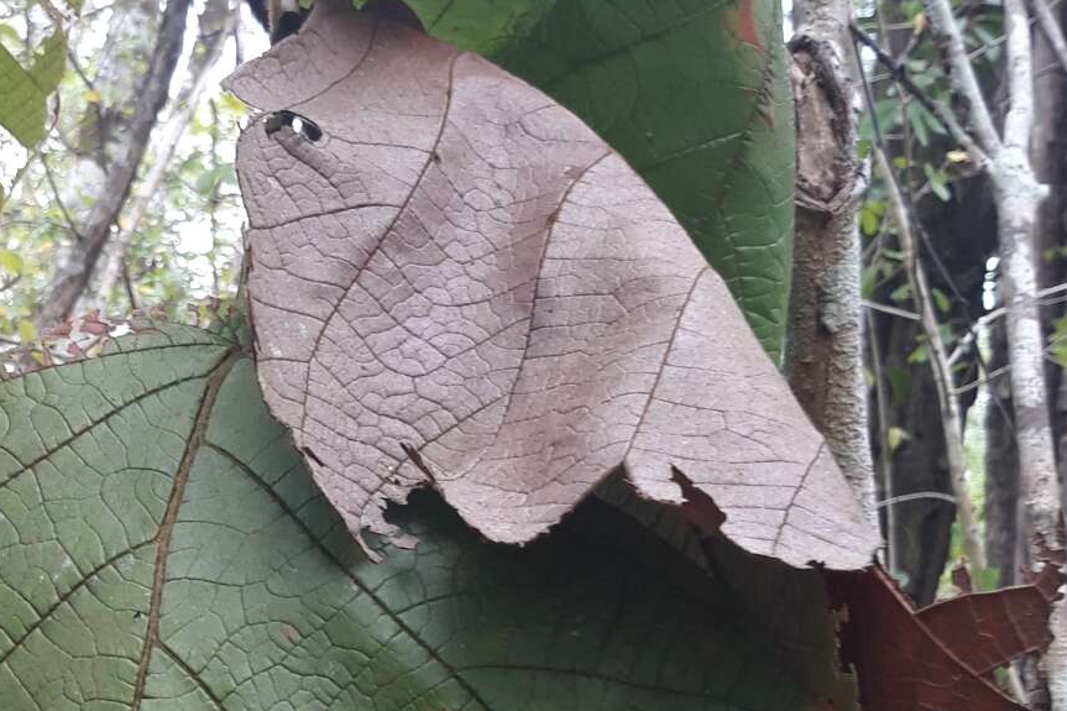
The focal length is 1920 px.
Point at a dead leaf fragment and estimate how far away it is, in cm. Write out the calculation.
Pixel: (501, 309)
Opposite edges: (233, 87), (856, 568)
Span in the image = √((856 - 233)² + (568 - 87)²) = 787 px
Actual span ≈ 18.1 cm
Distance from the camera = focal length · actual span / span in the image = 1920 · 18.1 / 787 = 44.2 cm
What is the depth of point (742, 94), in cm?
48.2
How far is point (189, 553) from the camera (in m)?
0.474
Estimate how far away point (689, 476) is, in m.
0.407
